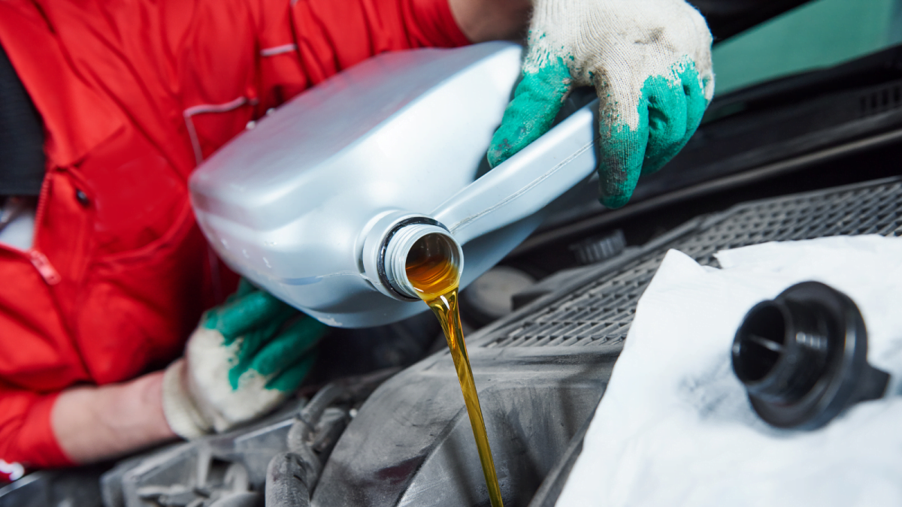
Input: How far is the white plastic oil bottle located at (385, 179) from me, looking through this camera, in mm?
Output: ~352 mm
